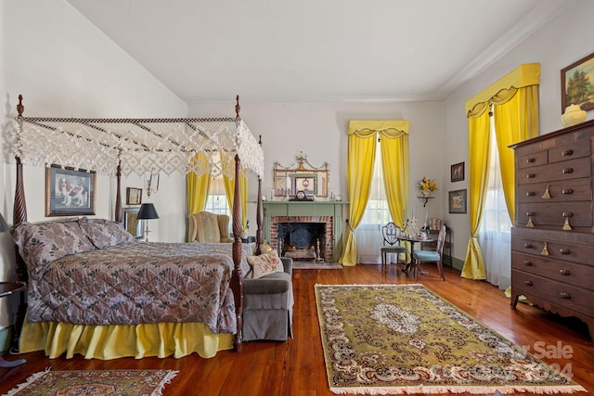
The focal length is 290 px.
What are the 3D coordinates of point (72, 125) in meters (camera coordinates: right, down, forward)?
(-2.63, -0.85, 3.41)

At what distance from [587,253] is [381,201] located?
154 inches

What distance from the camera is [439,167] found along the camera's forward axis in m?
6.45

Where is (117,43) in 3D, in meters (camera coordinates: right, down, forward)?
(-2.58, -2.23, 4.19)

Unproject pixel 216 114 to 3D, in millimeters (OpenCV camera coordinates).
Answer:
(-1834, -1908, 6652)

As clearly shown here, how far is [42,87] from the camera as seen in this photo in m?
3.04

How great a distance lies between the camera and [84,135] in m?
3.60

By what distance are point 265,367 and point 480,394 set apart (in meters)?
1.57

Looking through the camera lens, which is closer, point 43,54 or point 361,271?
point 43,54

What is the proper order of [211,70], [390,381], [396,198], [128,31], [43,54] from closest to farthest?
1. [390,381]
2. [43,54]
3. [128,31]
4. [211,70]
5. [396,198]

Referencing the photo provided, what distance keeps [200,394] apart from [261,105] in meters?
5.66

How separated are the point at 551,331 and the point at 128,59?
21.2ft

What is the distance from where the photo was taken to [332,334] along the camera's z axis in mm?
2912

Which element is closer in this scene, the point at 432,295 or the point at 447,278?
the point at 432,295

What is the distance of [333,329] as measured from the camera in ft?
9.90

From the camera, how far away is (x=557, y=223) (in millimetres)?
3033

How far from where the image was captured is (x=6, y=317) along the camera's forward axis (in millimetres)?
2615

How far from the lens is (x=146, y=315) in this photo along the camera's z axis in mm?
2527

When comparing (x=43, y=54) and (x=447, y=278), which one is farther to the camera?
(x=447, y=278)

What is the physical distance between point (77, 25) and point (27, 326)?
11.0 feet

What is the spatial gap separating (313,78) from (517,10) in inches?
117

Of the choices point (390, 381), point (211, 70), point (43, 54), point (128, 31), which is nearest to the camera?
point (390, 381)

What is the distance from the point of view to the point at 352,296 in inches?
161
